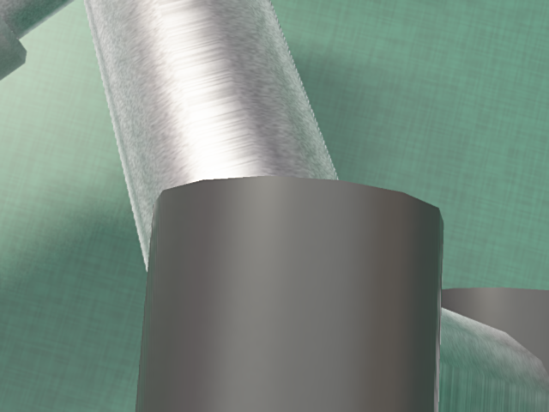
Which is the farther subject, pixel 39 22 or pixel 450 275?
pixel 450 275

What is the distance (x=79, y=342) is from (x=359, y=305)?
304 mm

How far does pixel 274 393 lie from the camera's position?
258 millimetres

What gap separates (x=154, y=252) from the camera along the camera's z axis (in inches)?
11.40

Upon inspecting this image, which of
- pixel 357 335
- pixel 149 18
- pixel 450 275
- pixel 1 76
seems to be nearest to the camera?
pixel 357 335

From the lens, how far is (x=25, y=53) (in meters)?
0.422

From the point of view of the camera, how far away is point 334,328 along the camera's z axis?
0.857 ft

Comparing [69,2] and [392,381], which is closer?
[392,381]

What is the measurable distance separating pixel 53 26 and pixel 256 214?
342mm

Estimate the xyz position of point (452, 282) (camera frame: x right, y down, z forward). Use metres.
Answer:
(0.082, 0.035, 0.554)

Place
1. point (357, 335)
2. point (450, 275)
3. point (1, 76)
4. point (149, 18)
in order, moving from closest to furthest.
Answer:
point (357, 335)
point (149, 18)
point (1, 76)
point (450, 275)

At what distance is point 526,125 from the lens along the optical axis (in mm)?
572

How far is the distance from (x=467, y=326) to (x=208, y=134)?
0.096 meters

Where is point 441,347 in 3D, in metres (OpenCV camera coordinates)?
(0.043, 0.036, 0.310)

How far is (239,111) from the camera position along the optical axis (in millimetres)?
311

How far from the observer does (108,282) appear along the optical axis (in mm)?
553

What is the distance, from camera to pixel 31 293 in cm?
55.2

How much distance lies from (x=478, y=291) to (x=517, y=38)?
0.746 ft

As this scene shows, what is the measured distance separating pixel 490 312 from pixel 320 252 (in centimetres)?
13.7

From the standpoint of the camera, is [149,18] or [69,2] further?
[69,2]

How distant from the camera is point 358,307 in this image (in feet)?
0.869

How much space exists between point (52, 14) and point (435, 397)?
21.6 cm

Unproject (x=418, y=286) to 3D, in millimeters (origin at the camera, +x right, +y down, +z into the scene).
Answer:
(33, 18, 277)
